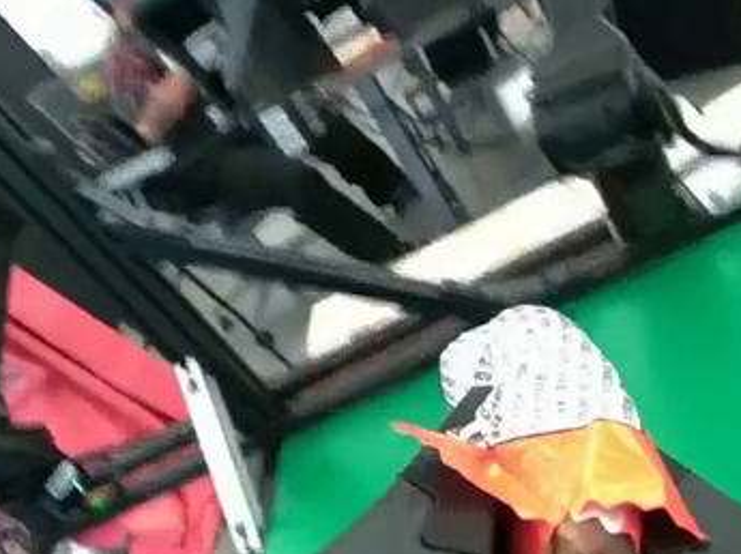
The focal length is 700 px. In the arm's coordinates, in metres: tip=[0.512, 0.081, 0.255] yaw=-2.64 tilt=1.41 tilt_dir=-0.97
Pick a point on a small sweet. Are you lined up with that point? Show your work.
Small sweet: at (553, 449)
Where the gripper would land if it went straight down: (520, 414)
Offset right in the picture ~ 0.009 m
Offset up in the picture ~ -0.027 m
Picture right, in the arm's axes = (cos(yaw), sin(yaw)) = (cos(-2.64), sin(-2.64)) = (-0.877, -0.481)
Picture up, in the arm's axes = (-sin(yaw), cos(yaw)) = (0.481, -0.877)
Move = offset right * picture right + offset up * picture up = 0.009 * (-0.877, -0.481) + (-0.027) * (0.481, -0.877) = (-0.021, 0.019) m
Target = tip + move = (0.512, 0.081) + (-0.021, 0.019) = (0.491, 0.100) m
Length of the move = sqrt((-0.021)**2 + 0.019**2) = 0.028 m
Lined up (within 0.02 m)? 0.028 >= 0.02, so no
